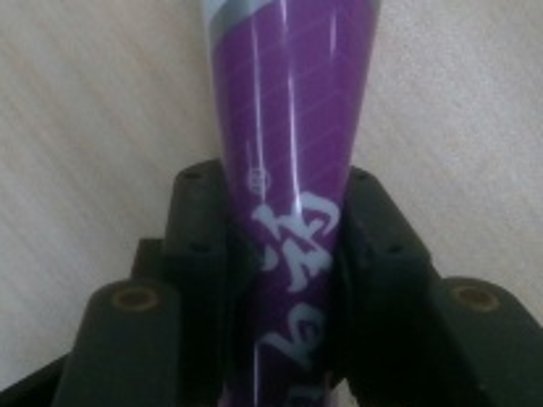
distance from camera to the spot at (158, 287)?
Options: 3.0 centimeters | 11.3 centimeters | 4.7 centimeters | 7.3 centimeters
7.3 centimeters
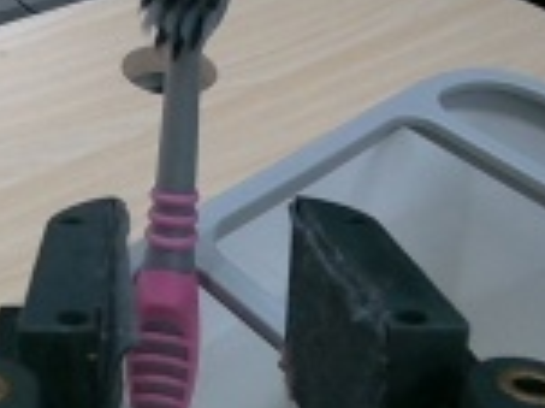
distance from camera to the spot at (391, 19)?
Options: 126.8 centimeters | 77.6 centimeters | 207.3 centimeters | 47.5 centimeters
47.5 centimeters
